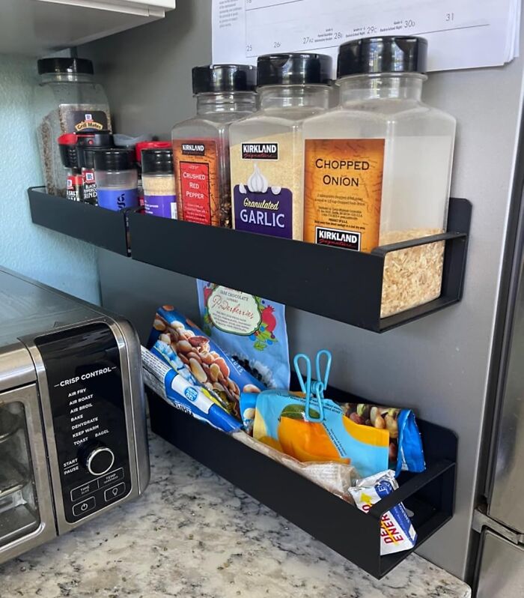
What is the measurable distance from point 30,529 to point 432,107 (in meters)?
0.65

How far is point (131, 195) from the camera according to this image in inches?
31.9

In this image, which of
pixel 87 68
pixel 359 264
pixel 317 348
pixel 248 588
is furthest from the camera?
pixel 87 68

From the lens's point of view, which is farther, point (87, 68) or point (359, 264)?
point (87, 68)

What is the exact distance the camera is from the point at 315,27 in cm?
65

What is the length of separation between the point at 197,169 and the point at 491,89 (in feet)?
1.08

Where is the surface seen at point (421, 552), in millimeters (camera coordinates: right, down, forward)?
(200, 317, 690)

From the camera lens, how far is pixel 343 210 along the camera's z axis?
528mm

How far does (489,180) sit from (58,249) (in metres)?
0.85

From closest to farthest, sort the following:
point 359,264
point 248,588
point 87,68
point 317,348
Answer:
point 359,264
point 248,588
point 317,348
point 87,68

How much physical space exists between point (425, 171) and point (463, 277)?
4.7 inches

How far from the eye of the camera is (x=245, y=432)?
2.45ft

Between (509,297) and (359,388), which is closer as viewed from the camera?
(509,297)

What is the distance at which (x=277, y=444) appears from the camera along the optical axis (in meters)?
0.73

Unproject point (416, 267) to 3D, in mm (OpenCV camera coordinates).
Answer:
(149, -30, 530)

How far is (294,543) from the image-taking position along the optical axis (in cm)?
70

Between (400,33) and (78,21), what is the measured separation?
0.48m

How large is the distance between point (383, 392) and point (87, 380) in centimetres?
36

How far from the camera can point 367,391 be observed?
71 centimetres

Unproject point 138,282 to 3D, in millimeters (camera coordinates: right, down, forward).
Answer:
(-236, -32, 1056)

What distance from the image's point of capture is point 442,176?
0.55 metres

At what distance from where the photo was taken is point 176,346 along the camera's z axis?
86 centimetres

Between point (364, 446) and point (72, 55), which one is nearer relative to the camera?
point (364, 446)
